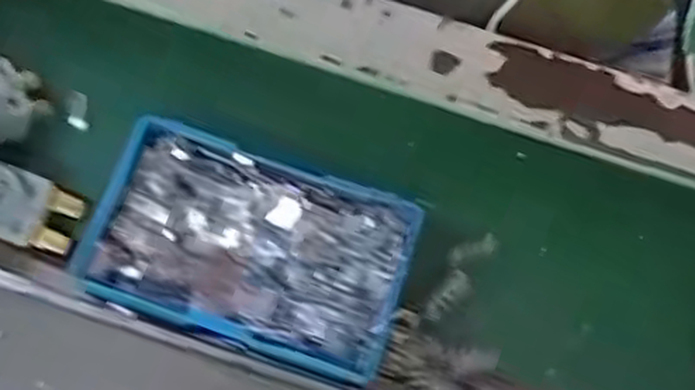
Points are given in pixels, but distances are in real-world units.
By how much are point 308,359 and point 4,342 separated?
0.354ft

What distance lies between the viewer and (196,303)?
12.61 inches

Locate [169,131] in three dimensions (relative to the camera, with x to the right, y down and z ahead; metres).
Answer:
(-0.069, -0.024, 0.326)

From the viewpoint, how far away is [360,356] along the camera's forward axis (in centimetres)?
31.3

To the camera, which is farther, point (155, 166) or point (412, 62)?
point (412, 62)

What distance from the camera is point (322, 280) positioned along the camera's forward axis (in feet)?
1.07

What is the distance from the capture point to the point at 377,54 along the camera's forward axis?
0.36m

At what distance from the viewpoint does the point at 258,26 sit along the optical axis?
35.9 cm

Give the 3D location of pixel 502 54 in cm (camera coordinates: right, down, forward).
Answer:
(6.7, -6.0, 36.1)

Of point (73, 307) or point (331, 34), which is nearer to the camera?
point (73, 307)

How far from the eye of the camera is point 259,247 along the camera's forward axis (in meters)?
0.33

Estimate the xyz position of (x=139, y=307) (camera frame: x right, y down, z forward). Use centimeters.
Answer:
(-7.7, 4.2, 31.6)

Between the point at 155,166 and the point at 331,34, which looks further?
the point at 331,34

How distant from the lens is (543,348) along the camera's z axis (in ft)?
1.11

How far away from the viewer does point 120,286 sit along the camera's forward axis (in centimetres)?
31.7

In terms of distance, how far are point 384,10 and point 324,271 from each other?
0.388 ft

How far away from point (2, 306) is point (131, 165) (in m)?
0.07

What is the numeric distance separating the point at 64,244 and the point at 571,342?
8.13 inches

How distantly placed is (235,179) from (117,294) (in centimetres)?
6.2

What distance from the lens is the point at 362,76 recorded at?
35.8 cm

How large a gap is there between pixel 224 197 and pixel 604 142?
159 millimetres
